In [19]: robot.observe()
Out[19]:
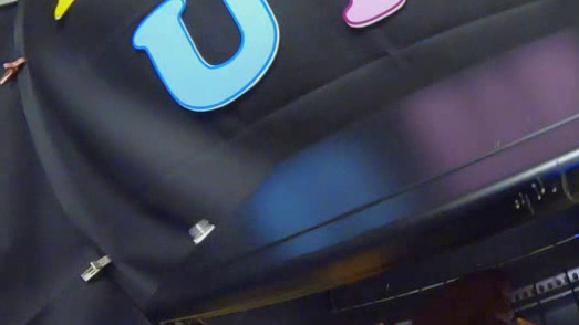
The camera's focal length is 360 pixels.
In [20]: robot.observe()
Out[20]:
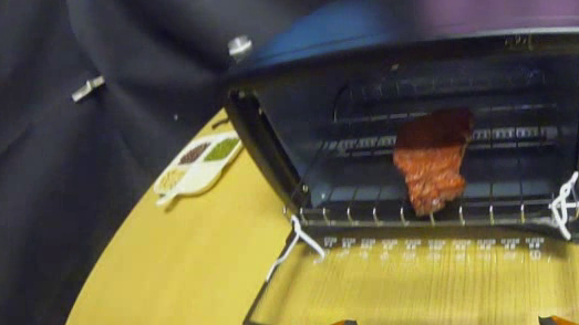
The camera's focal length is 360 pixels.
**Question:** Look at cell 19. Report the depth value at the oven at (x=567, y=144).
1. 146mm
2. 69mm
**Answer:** 2

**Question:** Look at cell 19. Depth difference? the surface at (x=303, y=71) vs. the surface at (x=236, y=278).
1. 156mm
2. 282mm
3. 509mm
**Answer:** 3

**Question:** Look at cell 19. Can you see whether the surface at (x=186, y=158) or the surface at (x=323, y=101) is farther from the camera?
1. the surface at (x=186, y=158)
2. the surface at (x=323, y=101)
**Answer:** 1

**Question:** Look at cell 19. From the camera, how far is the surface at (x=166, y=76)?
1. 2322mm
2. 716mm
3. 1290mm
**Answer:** 2

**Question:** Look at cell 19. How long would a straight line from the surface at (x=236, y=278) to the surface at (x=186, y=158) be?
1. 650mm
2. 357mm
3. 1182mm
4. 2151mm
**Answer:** 1

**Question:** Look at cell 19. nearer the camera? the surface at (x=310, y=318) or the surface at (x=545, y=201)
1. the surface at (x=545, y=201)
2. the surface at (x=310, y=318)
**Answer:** 1

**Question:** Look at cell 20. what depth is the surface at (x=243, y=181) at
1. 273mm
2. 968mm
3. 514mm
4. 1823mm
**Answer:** 3

